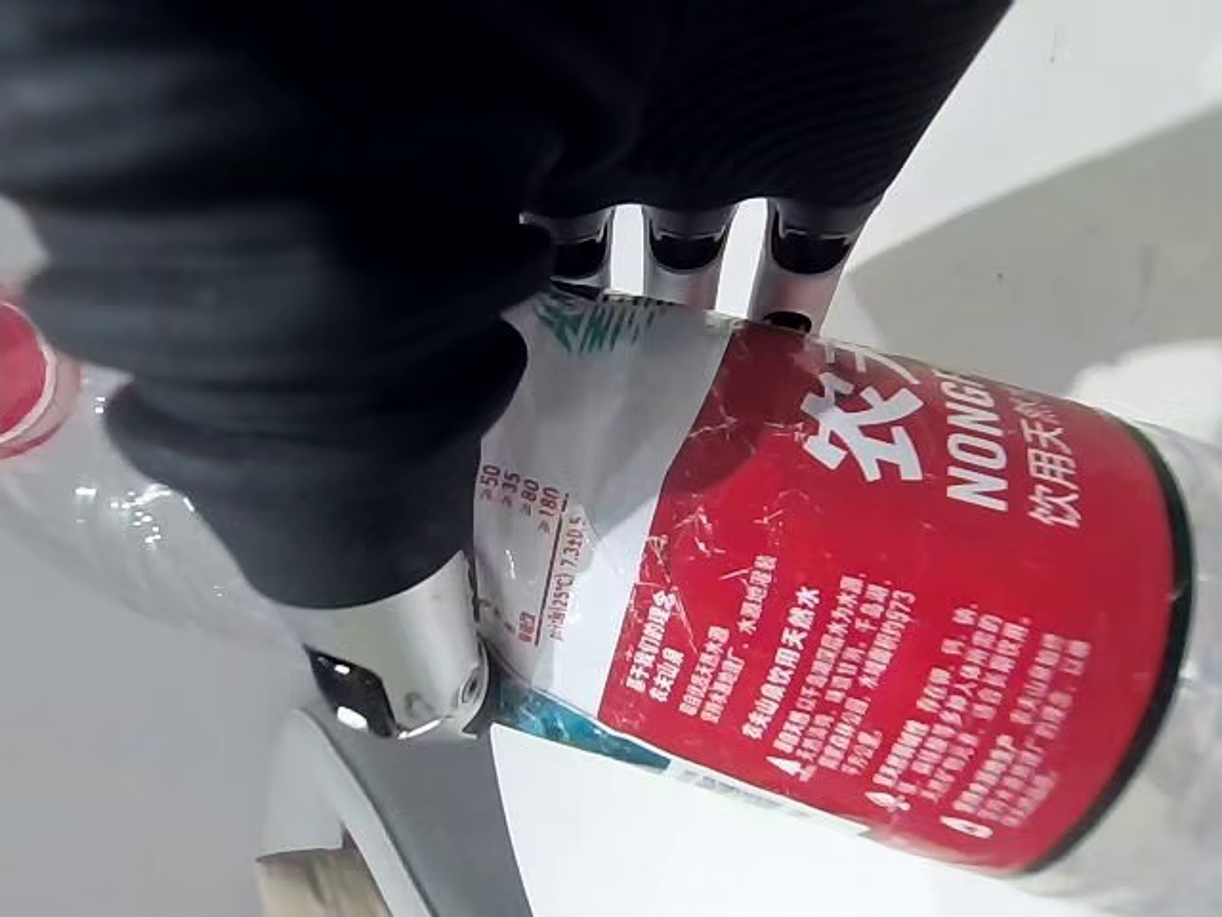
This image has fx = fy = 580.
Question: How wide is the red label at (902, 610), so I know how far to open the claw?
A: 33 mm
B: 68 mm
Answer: B

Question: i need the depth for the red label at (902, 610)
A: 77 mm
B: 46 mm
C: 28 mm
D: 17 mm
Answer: A

